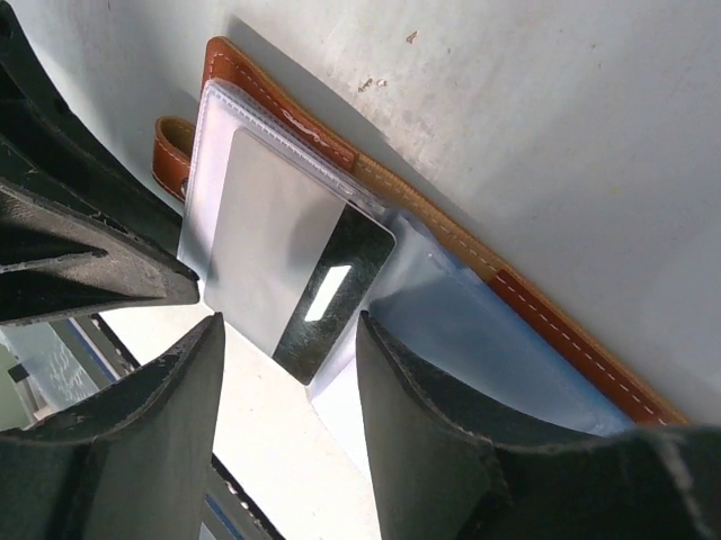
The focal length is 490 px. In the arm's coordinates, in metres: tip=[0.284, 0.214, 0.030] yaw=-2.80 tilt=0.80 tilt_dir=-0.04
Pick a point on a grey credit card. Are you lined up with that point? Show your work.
Grey credit card: pixel (302, 250)
Going straight down, the gripper lands at: (315, 307)
Error right in the picture ≈ -0.005 m
Error up in the picture ≈ 0.021 m
Picture right, in the arm's axes = (cos(yaw), sin(yaw)) = (cos(-2.80), sin(-2.80)) = (-0.942, -0.335)
Picture up, in the arm's axes = (-sin(yaw), cos(yaw)) = (0.335, -0.942)
Move = error right · picture right + error up · picture up = -0.005 · (-0.942, -0.335) + 0.021 · (0.335, -0.942) = (0.012, -0.018) m
New position = tip + move = (0.284, 0.214) + (0.012, -0.018) = (0.296, 0.196) m
Length of the move = √(0.012² + (-0.018)²) = 0.022 m
Lined up (within 0.02 m)? 0.022 ≥ 0.02, so no
